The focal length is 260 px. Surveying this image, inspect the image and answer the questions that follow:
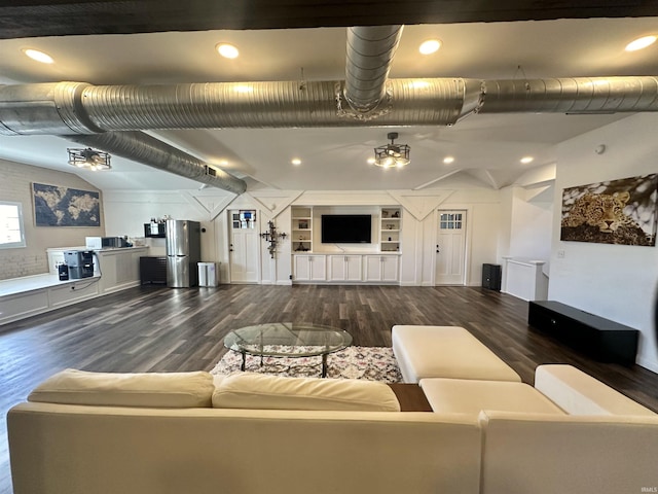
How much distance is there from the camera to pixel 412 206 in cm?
643

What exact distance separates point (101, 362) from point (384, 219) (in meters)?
5.99

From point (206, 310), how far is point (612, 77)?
220 inches

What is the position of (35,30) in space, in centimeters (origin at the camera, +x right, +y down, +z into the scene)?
(-105, -77, 92)

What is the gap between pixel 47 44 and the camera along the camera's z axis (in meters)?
1.76

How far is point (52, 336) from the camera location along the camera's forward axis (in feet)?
11.1

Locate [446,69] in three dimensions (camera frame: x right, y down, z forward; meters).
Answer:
(0.95, -1.43, 2.07)

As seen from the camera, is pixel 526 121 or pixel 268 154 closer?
pixel 526 121

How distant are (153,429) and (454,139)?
4.17 meters

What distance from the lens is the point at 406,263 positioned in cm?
655

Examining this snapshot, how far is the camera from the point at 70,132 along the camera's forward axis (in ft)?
7.43

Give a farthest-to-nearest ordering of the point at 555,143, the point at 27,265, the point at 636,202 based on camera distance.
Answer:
the point at 27,265, the point at 555,143, the point at 636,202

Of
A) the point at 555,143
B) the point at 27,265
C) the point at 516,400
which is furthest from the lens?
the point at 27,265

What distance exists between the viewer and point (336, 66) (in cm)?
205

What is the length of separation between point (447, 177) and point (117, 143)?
19.9ft

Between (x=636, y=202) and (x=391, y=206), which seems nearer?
(x=636, y=202)

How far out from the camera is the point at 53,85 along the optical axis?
205cm

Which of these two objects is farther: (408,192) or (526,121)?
(408,192)

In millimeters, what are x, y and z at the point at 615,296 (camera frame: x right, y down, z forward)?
(3296, 574, 2959)

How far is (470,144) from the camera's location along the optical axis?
12.4 feet

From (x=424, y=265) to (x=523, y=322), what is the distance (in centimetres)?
274

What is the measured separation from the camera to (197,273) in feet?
21.6

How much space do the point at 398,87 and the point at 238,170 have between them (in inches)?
160
